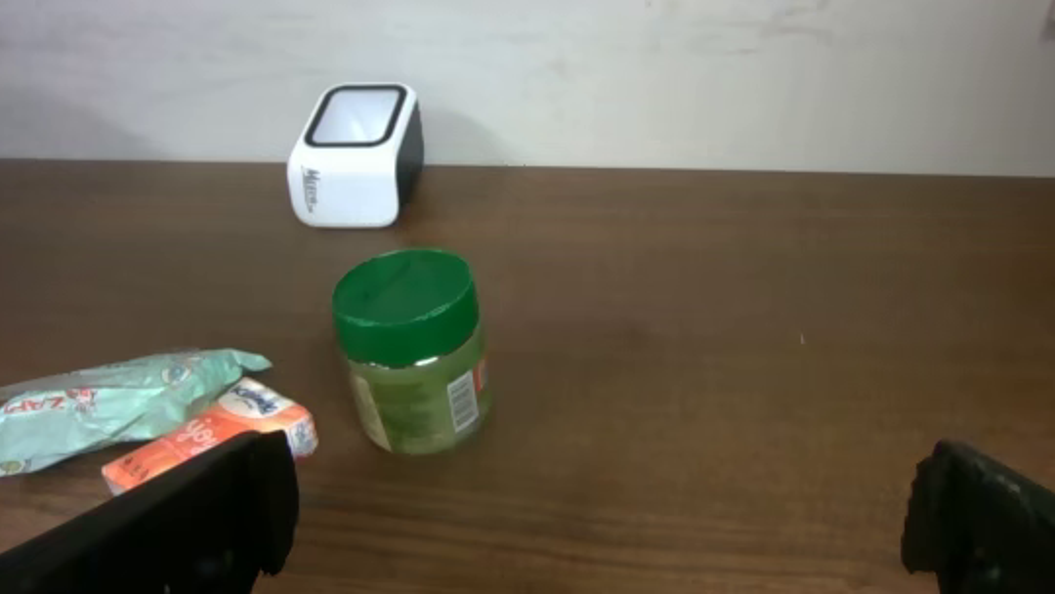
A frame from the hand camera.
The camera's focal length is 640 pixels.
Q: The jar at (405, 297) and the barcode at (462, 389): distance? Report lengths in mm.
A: Around 53 millimeters.
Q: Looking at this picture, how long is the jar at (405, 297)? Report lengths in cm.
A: Best guess, 9.9 centimeters.
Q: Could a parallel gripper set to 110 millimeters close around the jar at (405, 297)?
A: Yes.
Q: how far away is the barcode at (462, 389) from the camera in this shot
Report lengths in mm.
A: About 304 millimeters.
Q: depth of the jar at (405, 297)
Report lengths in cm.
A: I'd estimate 29.0 centimeters.
